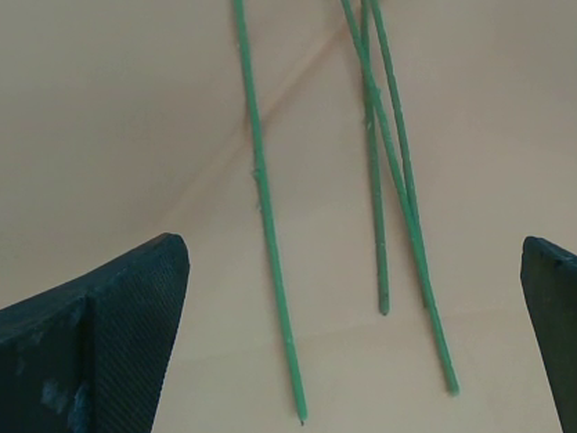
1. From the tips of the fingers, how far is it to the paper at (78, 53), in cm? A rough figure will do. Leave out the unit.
22
